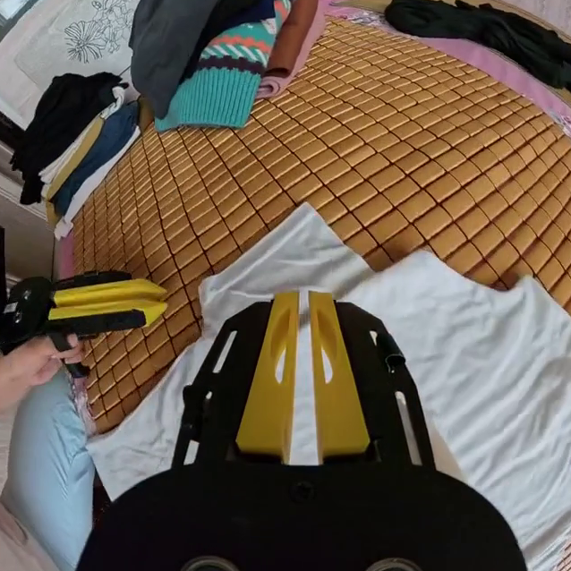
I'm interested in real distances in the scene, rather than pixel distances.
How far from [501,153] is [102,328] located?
482 mm

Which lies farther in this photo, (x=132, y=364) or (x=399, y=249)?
(x=132, y=364)

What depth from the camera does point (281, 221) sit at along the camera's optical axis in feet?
0.852

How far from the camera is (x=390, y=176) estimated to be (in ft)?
0.777

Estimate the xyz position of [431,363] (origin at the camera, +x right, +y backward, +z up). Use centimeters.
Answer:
(11.9, -17.8, -6.4)

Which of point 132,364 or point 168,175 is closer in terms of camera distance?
point 132,364

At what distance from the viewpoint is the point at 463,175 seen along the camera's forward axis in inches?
8.33

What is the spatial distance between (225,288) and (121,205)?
0.308 meters

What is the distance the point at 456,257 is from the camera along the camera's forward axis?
193 millimetres

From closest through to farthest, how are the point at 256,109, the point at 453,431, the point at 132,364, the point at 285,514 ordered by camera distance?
the point at 285,514 < the point at 453,431 < the point at 132,364 < the point at 256,109

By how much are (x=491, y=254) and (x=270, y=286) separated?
0.213 m

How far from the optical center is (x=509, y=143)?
203 mm

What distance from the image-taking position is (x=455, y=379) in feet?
0.549

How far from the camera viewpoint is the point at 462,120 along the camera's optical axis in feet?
0.761

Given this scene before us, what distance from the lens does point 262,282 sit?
24.3 centimetres

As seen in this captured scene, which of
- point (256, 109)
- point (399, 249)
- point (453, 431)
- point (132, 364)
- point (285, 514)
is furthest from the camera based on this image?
point (256, 109)

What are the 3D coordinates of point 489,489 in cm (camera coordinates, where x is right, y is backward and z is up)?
(17.0, -12.2, -17.2)

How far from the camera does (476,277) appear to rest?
183mm

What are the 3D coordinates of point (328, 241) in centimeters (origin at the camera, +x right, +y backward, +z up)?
(4.1, -23.4, 4.2)

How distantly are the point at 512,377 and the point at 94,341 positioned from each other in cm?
49.7

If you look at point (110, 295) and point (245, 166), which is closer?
point (110, 295)

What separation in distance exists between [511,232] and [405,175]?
12.4 centimetres

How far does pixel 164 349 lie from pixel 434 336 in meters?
0.271
